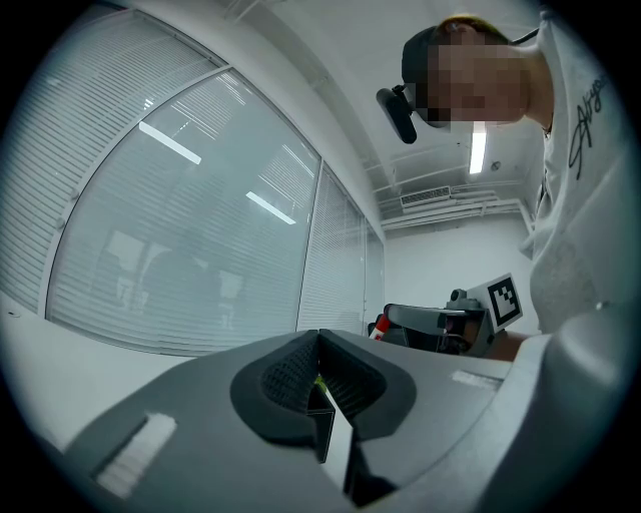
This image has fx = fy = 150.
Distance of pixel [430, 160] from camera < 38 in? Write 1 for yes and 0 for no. 0
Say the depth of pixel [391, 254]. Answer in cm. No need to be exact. Approximately 293 cm.
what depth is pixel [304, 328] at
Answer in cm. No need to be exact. Approximately 86 cm.
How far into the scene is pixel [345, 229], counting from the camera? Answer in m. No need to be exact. Approximately 1.51 m.
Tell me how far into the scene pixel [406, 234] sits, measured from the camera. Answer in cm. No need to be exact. Approximately 292 cm.
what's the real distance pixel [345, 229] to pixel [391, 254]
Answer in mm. Approximately 1876 mm.
